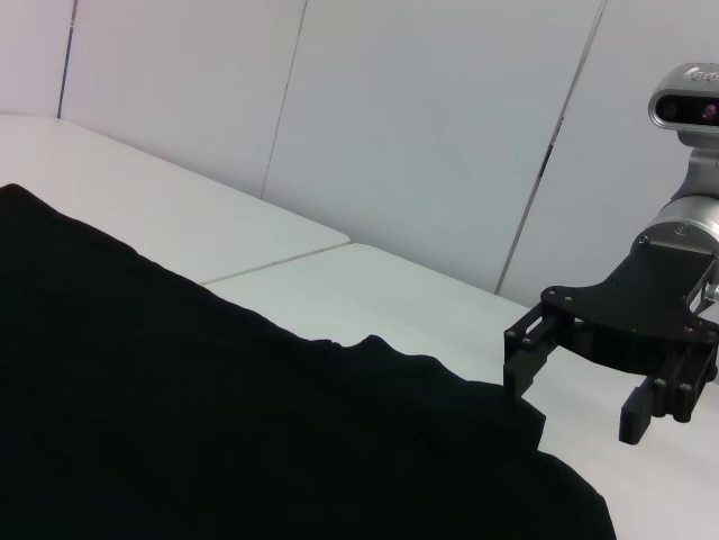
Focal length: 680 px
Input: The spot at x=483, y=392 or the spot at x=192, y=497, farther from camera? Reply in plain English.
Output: Of the spot at x=483, y=392 and the spot at x=192, y=497, the one with the larger depth is the spot at x=483, y=392.
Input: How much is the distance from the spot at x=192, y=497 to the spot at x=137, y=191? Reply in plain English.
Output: The 3D distance between the spot at x=192, y=497 and the spot at x=137, y=191 comes to 59.0 cm.
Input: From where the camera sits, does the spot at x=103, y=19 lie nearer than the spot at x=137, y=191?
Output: Nope
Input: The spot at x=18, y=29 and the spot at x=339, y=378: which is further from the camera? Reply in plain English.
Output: Of the spot at x=18, y=29 and the spot at x=339, y=378, the one farther from the camera is the spot at x=18, y=29.
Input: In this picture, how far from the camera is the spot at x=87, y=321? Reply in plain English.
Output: The z-distance from the camera to the spot at x=87, y=321 is 51.3 cm.
